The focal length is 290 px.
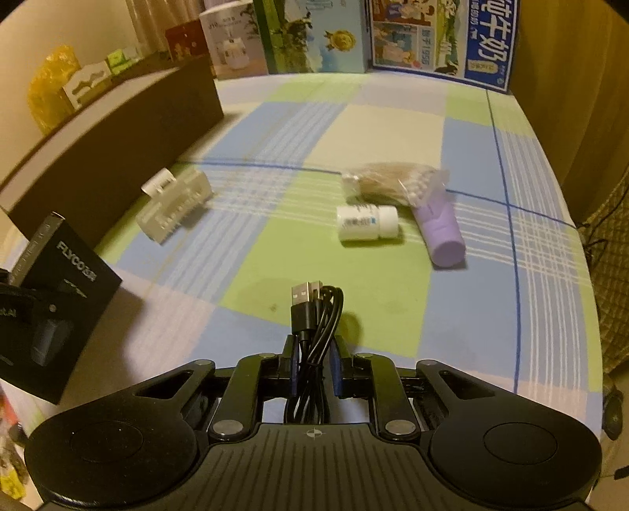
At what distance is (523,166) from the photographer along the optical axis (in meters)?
0.275

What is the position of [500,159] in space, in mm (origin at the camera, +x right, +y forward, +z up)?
(225, 284, 135)

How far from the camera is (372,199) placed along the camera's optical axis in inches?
9.82

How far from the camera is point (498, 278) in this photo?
0.657ft

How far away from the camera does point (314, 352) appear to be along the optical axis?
13.3 cm

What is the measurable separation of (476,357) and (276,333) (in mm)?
138

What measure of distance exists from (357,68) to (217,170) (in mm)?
361

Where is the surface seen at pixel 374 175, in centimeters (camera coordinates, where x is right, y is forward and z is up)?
(5.1, 23.7, 8.2)

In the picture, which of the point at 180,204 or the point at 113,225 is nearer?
the point at 180,204

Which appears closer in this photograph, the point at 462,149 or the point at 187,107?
the point at 462,149

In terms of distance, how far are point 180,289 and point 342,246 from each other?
140 mm

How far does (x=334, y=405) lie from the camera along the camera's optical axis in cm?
15.2

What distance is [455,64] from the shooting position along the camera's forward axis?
0.402 metres

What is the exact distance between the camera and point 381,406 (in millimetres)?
66

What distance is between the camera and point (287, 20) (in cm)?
40.2

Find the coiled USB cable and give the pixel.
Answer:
(314, 314)

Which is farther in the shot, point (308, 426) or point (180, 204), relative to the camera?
point (180, 204)

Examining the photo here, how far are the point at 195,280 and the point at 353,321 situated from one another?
0.441 feet
